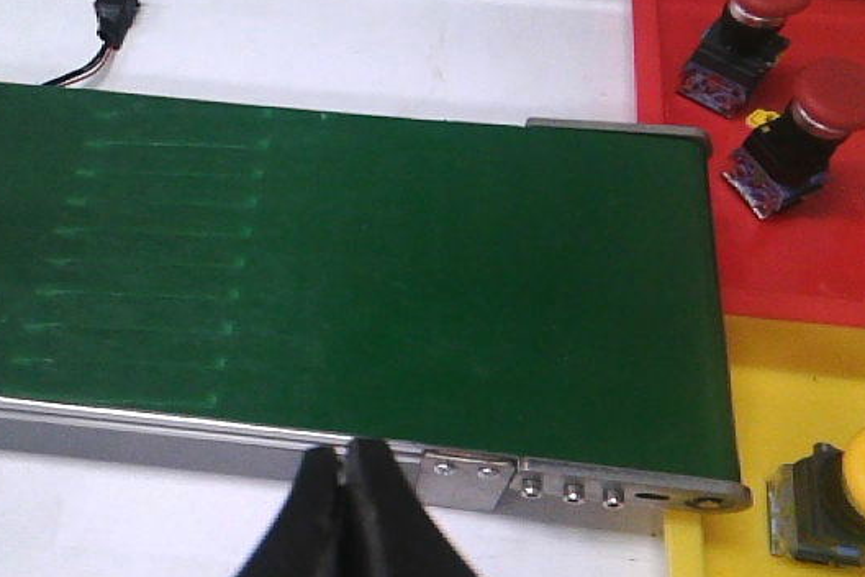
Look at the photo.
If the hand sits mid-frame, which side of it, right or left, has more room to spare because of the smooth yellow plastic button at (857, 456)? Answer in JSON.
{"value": "left"}
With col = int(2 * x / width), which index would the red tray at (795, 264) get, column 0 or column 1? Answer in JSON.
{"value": "column 1"}
